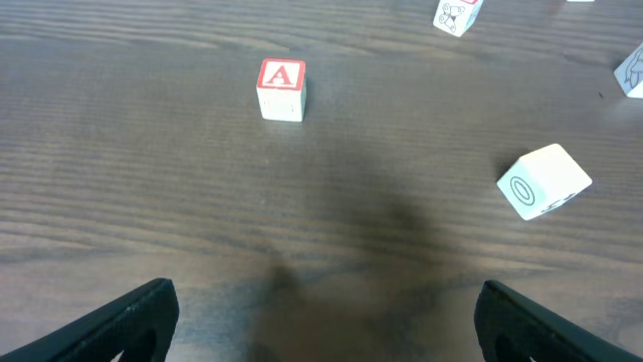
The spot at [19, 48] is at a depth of 27.3cm.
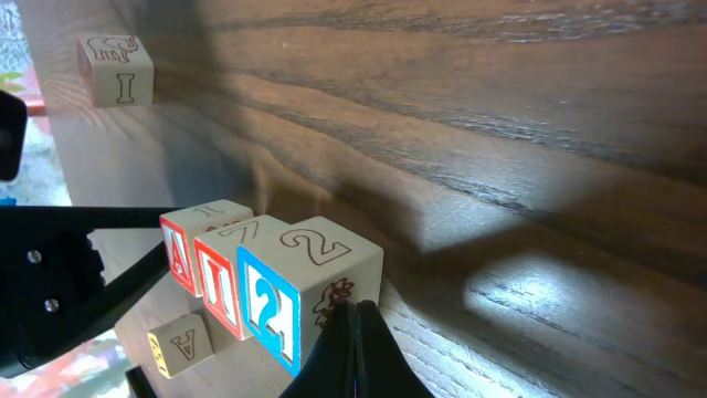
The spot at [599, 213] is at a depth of 6.1cm.
